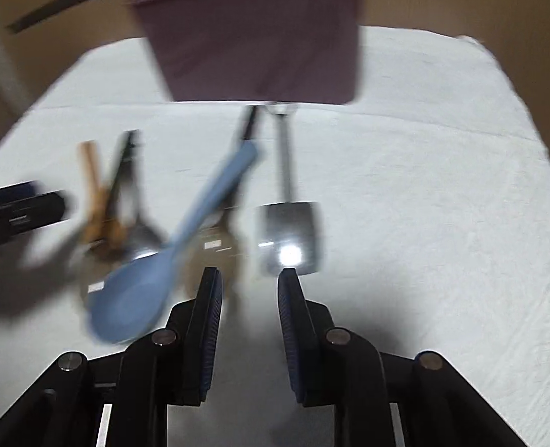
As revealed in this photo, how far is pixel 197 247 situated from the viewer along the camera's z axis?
0.170m

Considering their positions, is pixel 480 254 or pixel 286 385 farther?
pixel 480 254

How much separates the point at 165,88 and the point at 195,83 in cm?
3.4

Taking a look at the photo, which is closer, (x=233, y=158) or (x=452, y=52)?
(x=233, y=158)

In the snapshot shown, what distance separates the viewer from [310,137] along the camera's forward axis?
8.52 inches

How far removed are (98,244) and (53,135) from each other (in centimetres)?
19.6

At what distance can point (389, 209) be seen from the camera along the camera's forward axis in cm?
17.6

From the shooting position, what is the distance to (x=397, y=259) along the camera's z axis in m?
0.158

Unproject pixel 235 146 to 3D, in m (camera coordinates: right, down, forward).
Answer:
(-0.029, -0.056, 0.220)

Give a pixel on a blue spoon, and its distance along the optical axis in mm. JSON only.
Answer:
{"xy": [168, 253], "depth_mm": 168}

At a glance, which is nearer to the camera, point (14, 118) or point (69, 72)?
point (69, 72)

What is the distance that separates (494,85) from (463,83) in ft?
0.130

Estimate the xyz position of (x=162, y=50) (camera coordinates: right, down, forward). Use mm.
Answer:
(-91, -142, 217)

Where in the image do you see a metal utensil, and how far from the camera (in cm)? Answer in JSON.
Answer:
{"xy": [287, 234], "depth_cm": 17.5}

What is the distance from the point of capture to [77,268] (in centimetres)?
17.4

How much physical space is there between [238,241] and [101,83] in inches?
11.90

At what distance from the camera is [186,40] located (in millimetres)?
206

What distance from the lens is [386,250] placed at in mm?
162

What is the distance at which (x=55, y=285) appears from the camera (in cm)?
16.8
